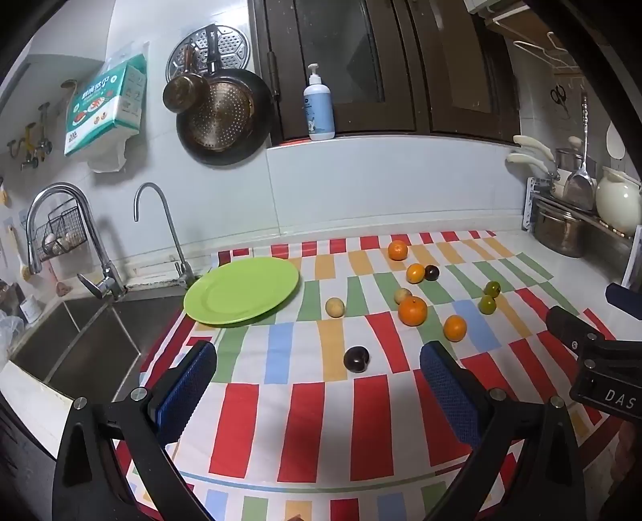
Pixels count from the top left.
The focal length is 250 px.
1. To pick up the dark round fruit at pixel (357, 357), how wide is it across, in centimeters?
~2.8 centimeters
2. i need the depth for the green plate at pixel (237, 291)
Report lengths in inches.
~17.3 inches
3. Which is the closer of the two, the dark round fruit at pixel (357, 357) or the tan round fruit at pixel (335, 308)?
the dark round fruit
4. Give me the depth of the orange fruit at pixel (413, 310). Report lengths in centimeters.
~30.2 centimeters
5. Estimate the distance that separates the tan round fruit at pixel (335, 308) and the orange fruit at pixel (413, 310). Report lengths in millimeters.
~108 millimeters
